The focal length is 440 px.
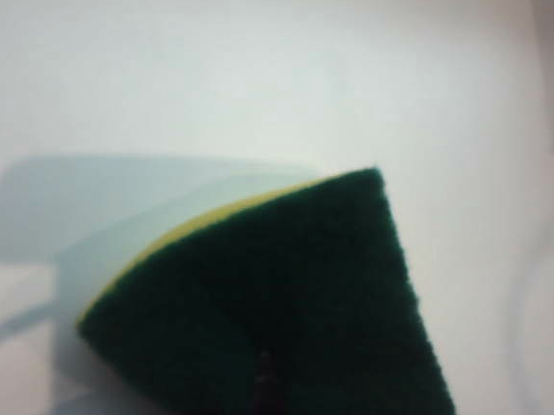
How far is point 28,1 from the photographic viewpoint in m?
0.096

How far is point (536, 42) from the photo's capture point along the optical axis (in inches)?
6.33

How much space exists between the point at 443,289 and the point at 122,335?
9.1 cm

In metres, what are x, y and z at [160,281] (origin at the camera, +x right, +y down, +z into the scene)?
(-0.023, 0.014, 0.086)

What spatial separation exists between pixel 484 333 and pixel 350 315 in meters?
0.065

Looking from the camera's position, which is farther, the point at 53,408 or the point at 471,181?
the point at 471,181

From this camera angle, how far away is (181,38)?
0.357 feet

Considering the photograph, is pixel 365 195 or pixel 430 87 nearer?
pixel 365 195

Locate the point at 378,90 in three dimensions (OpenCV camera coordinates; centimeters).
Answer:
(3.0, -3.5, 13.0)

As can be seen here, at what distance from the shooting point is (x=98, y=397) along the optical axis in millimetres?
93

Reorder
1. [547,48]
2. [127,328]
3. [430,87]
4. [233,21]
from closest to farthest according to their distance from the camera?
[127,328], [233,21], [430,87], [547,48]

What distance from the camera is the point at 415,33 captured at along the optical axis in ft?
0.455

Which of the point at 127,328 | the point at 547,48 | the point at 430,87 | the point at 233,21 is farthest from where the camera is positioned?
the point at 547,48

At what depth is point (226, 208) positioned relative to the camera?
0.108 metres

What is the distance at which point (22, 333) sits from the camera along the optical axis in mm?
89

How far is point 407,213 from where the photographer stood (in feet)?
0.423

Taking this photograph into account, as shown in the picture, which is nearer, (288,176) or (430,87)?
(288,176)

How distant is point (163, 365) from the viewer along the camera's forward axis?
0.087 metres

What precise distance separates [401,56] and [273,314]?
9.1 cm

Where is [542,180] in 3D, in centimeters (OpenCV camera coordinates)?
(9.3, -1.0, 15.3)

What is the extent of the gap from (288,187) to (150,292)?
0.046m

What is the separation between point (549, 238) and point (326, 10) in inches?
4.23

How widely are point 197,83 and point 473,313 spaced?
0.343 feet
